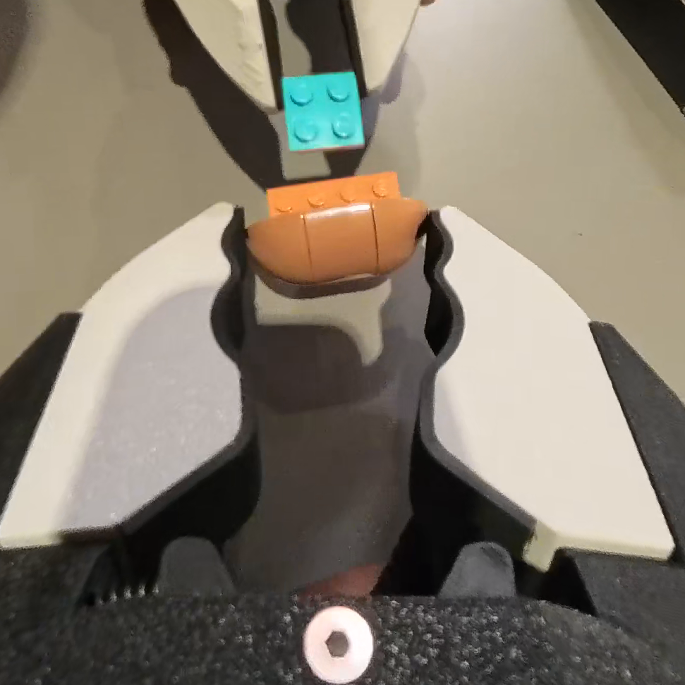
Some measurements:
Of the surface at (262, 561) and the surface at (332, 164), the camera is closer to the surface at (262, 561).
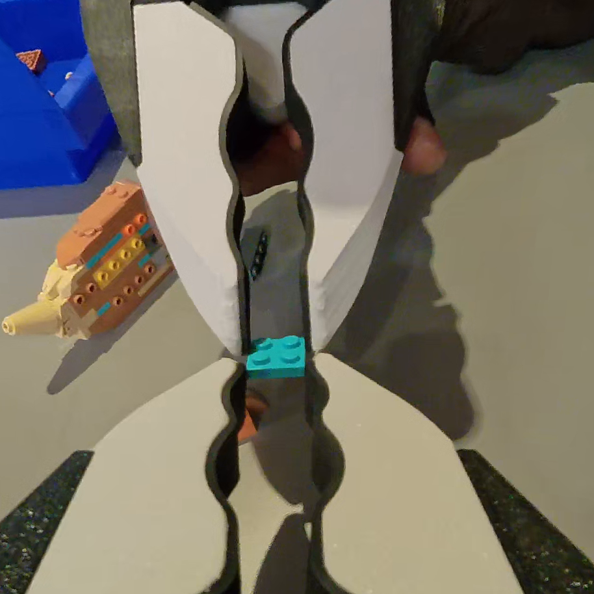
Of the surface at (554, 92) and the surface at (310, 206), the camera is closer to the surface at (310, 206).
